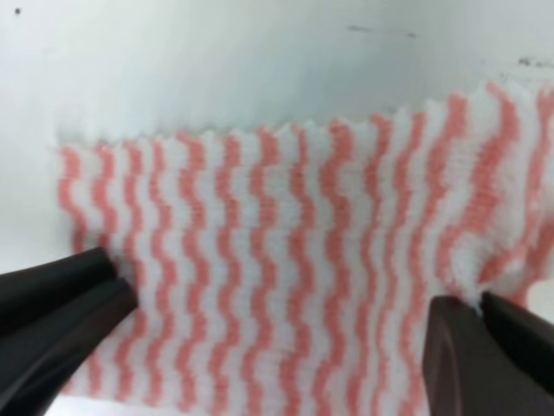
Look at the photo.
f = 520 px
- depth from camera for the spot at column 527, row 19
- 6.2 inches
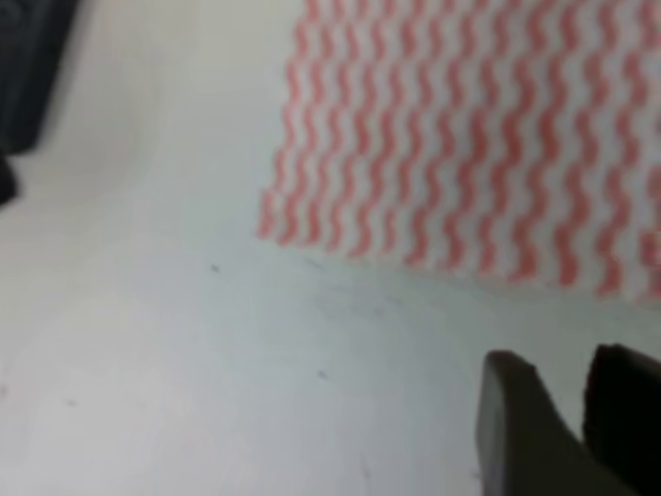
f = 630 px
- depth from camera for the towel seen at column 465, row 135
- 10.4 inches
